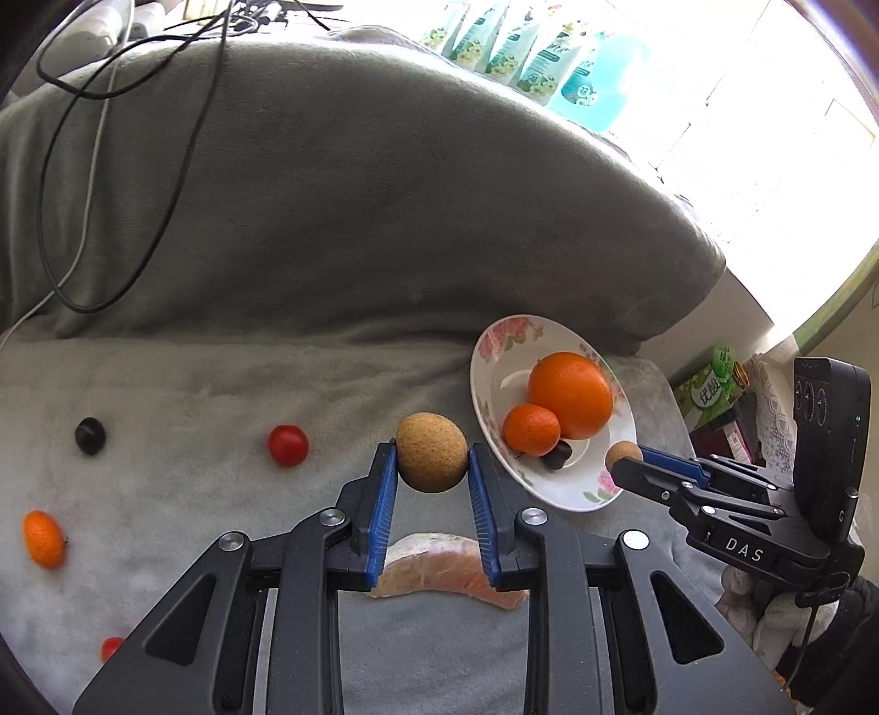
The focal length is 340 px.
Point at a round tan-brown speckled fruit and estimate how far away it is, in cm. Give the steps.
Position in the image: (432, 445)
Endpoints: (431, 413), (431, 493)
Size in pixels = 493 − 413 = 80 px
Actual size ≈ 2.8 cm
Depth = focal length × actual size ÷ size in pixels = 340 × 2.8 ÷ 80 = 11.9 cm
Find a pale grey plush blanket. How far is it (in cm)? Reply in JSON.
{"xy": [373, 204], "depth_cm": 18.6}
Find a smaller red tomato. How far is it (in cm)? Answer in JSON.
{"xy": [288, 443], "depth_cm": 17.7}
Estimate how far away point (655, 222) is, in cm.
23.2
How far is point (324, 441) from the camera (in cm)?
20.3
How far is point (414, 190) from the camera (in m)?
0.18
